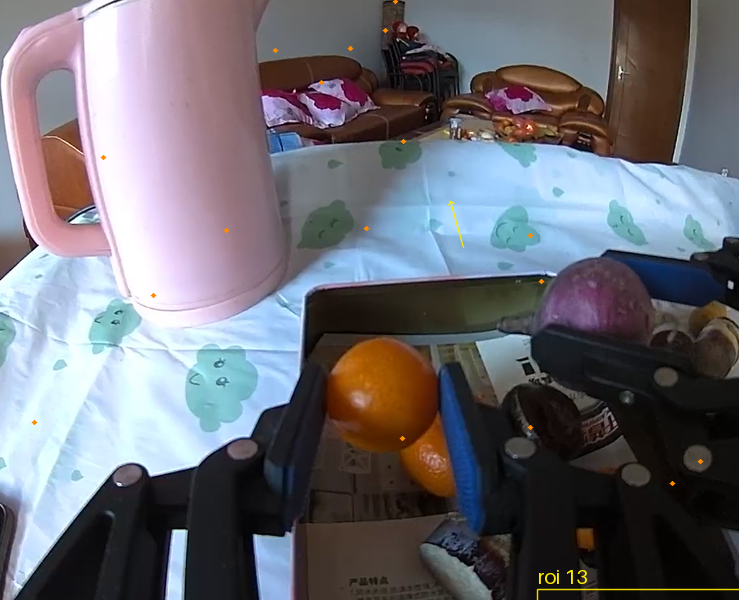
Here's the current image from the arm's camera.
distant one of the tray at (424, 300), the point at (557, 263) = The point at (557, 263)
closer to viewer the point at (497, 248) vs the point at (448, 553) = The point at (448, 553)
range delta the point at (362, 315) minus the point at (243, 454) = 147mm
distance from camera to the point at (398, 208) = 358mm
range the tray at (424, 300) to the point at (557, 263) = 157mm
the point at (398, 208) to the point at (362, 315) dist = 166mm
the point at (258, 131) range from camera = 244mm
